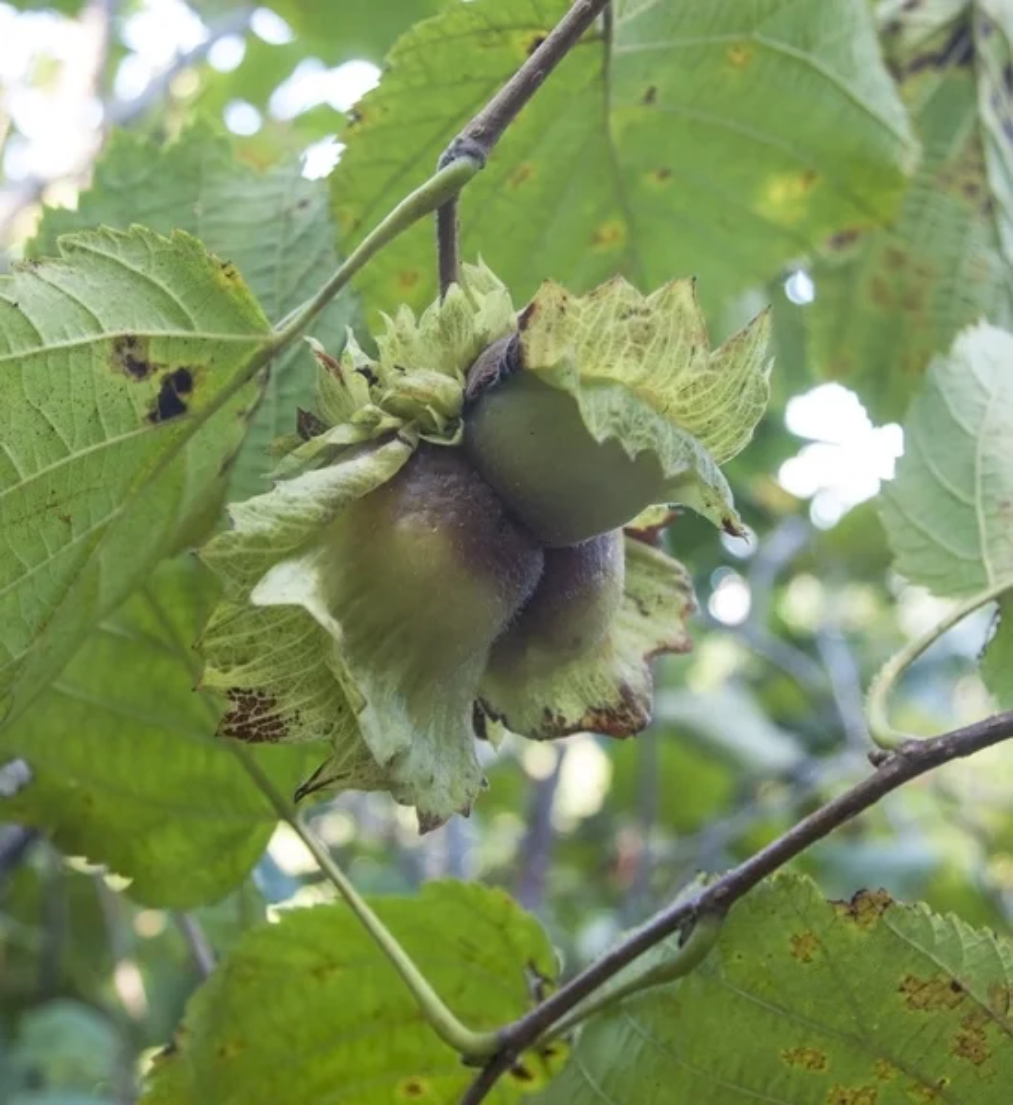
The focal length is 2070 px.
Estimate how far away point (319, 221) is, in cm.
16.7
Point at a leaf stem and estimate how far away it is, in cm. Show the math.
Location: (376, 925)
Edge pixels: (232, 741), (479, 1058)
Span in the image = sqrt((479 - 232)^2 + (1058 - 741)^2) = 402 px
Real span: about 3.0 cm
Distance = focal length * real span / span in the image = 2070 * 3.0 / 402 = 15.4 cm
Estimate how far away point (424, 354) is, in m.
0.13
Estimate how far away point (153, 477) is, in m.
0.14
